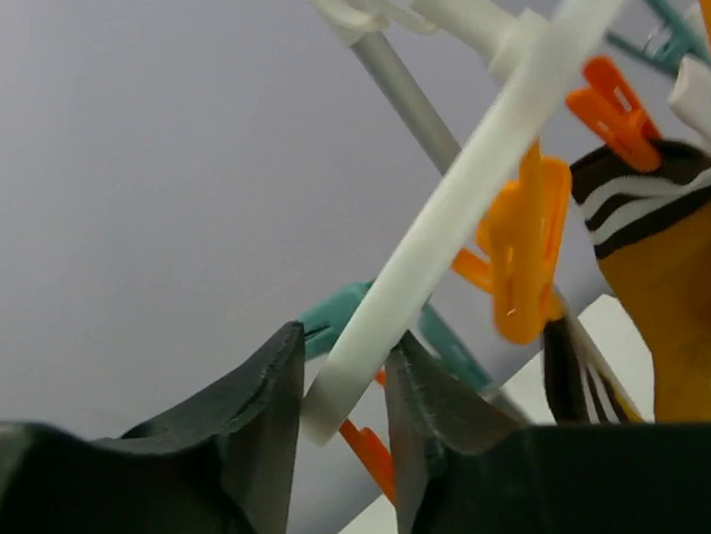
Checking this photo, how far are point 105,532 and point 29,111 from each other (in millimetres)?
602

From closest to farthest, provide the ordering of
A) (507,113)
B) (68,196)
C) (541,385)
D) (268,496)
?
(268,496)
(507,113)
(68,196)
(541,385)

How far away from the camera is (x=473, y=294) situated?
68.8 centimetres

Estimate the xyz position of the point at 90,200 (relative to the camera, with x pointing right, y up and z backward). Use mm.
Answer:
(-287, 72, -558)

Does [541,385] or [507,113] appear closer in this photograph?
[507,113]

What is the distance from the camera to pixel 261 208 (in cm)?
60.2

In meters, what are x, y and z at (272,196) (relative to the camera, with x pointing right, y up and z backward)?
(-0.097, 0.082, -0.601)

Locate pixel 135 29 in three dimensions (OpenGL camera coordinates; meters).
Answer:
(-0.227, 0.246, -0.528)

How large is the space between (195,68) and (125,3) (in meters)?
0.089

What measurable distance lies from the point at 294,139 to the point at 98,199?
0.224 metres

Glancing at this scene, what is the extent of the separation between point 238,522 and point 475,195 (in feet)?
0.267

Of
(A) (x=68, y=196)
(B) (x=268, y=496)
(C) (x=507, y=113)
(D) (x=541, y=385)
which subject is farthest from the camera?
(D) (x=541, y=385)

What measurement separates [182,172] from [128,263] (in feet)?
0.397

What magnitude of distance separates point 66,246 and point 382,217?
0.359 metres

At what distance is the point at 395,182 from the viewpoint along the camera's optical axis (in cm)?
62.8

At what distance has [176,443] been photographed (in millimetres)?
64

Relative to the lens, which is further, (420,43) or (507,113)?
(420,43)

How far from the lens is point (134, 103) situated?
1.785 ft

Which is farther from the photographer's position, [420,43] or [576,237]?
[576,237]

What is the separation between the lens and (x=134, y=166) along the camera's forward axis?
1.835ft

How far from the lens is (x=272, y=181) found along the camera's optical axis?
597 millimetres

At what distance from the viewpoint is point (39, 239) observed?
0.556 meters

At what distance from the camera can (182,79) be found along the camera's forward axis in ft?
1.801
